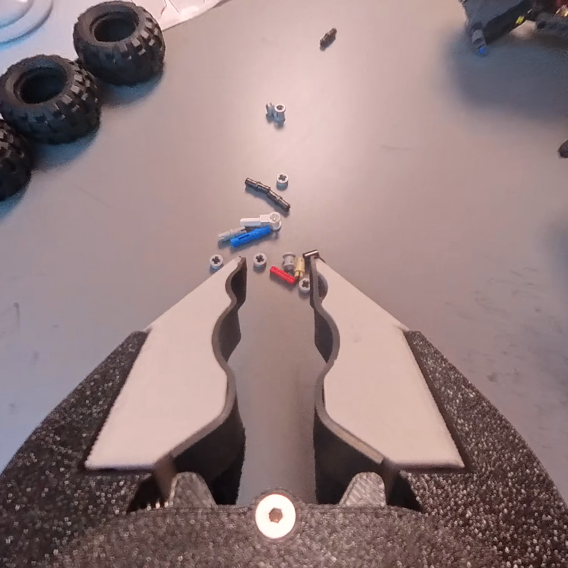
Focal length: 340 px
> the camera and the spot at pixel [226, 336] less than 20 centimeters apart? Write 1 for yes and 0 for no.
1
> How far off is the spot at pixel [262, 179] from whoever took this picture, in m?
approximately 0.217 meters
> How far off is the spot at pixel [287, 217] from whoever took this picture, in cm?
approximately 20.8 centimeters
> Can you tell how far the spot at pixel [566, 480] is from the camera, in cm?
approximately 15.7 centimeters
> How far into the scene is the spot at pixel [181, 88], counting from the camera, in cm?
approximately 24.4 centimeters
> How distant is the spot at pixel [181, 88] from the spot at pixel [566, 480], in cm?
approximately 31.8 centimeters
